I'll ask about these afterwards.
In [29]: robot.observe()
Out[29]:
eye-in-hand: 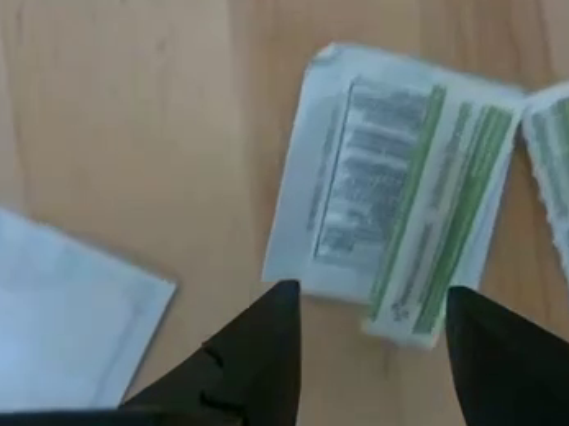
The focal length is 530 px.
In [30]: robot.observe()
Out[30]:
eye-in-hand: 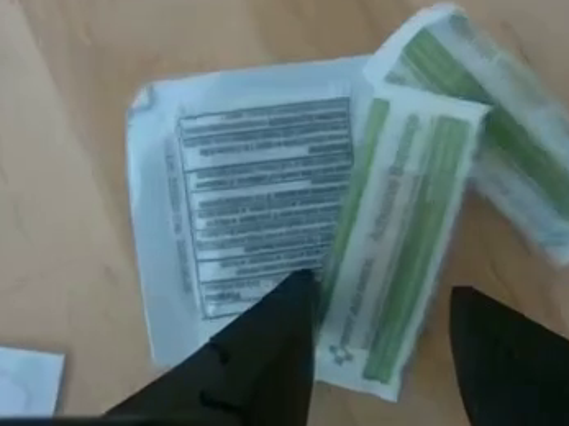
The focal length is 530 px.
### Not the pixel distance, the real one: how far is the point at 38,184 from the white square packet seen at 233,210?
approximately 40 mm

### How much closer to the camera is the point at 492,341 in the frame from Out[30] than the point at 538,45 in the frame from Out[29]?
44 mm

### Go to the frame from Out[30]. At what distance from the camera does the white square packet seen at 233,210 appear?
approximately 112 mm

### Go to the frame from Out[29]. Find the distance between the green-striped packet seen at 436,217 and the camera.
approximately 121 mm

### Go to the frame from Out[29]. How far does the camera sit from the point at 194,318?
approximately 117 mm

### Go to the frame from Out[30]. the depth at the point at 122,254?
approximately 112 mm

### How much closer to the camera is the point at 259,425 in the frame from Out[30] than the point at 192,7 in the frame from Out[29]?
47 mm

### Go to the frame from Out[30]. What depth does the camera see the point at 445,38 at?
approximately 110 mm

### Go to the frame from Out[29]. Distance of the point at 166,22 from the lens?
approximately 115 mm

